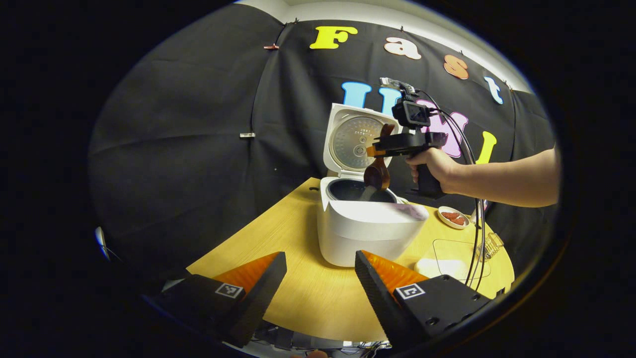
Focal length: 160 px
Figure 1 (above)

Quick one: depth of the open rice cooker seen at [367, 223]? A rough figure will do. 0.27 m
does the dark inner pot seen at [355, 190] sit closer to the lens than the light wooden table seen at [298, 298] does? Nope
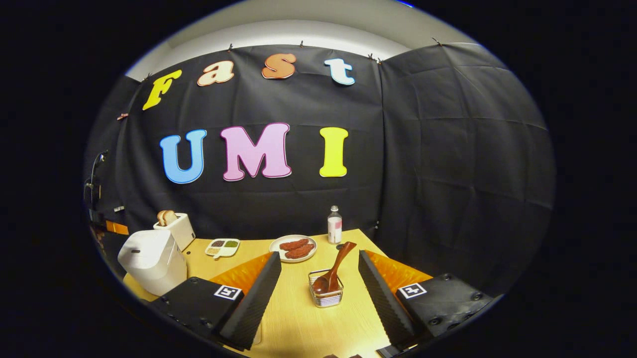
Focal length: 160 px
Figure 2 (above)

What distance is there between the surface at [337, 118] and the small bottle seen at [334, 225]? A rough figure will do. 0.68 m
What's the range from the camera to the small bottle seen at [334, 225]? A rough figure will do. 0.66 m
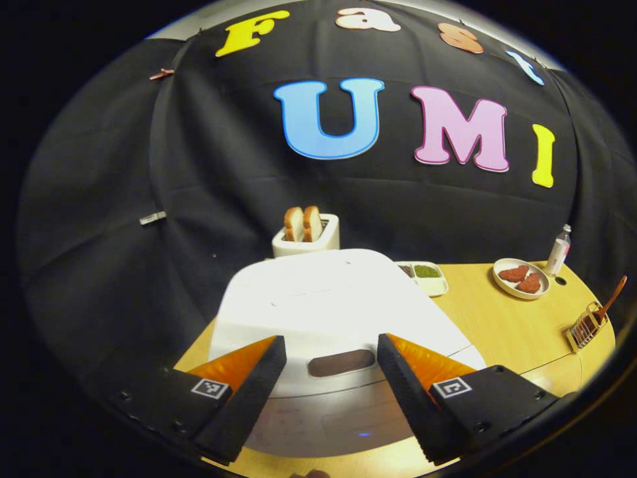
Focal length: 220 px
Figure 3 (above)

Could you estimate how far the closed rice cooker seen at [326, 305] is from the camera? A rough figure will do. 0.23 m
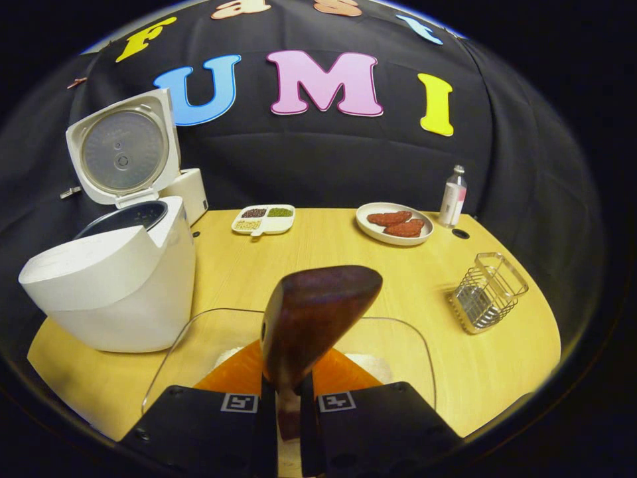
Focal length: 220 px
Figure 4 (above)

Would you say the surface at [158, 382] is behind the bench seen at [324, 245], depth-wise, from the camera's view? Nope
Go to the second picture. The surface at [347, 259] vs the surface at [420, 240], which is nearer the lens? The surface at [347, 259]
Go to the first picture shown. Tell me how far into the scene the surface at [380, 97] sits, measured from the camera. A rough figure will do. 0.69 m
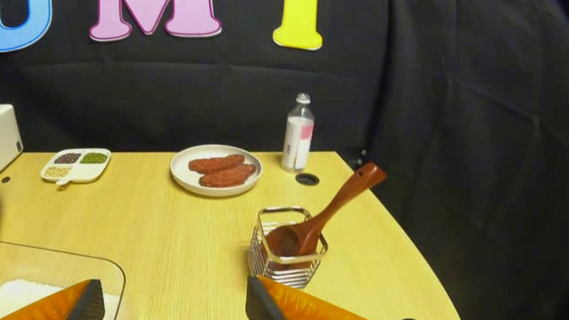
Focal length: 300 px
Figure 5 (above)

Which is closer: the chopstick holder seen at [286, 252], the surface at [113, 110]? The chopstick holder seen at [286, 252]
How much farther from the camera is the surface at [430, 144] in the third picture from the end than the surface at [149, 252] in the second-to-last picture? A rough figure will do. 0.35 m
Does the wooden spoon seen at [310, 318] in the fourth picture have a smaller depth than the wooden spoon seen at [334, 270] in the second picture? Yep
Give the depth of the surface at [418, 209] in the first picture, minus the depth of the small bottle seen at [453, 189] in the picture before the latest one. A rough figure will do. -0.21 m
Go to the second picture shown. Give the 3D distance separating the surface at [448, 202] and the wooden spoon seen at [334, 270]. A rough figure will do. 0.69 m
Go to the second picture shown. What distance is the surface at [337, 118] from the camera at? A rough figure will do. 0.88 m
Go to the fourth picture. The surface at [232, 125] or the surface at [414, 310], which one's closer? The surface at [414, 310]
